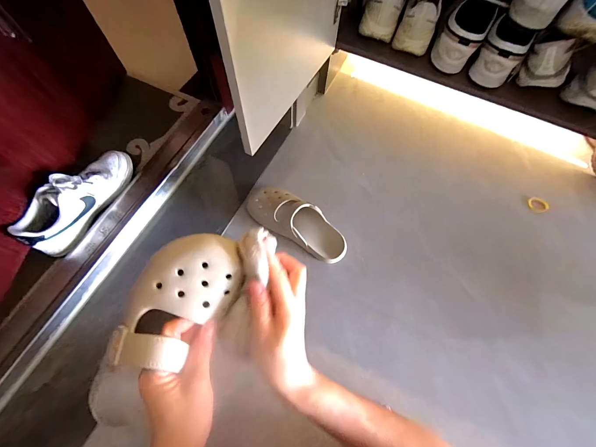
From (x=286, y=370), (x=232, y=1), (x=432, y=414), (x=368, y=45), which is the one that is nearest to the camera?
(x=286, y=370)

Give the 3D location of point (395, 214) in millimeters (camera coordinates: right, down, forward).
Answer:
(250, -23, 683)

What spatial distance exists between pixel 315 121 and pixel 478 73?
41.1 cm

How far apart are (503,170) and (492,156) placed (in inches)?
1.91

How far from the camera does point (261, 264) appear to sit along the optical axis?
27.6 cm

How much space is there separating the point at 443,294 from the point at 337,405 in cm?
42.6

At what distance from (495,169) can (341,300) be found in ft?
1.95

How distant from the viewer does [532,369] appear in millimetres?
568

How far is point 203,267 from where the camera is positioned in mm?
275

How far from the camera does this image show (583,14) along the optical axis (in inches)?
18.74

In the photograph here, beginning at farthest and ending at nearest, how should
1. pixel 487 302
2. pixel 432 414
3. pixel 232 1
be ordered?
pixel 487 302
pixel 432 414
pixel 232 1

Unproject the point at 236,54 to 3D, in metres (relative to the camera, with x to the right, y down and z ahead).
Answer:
(-0.083, -0.226, 0.353)

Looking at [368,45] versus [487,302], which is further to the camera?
[368,45]

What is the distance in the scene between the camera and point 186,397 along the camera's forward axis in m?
0.24

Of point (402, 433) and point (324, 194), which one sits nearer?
point (402, 433)

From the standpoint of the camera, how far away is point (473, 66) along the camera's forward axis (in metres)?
0.62

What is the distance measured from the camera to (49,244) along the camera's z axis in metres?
0.56

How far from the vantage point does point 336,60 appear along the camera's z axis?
2.793 feet

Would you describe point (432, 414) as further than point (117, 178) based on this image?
No

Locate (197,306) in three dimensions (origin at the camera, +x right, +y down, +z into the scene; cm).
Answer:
(-10.5, 8.6, 27.6)

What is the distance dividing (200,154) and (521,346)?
0.88 metres

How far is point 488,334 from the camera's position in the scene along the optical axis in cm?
57.7

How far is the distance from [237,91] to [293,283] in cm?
30.2
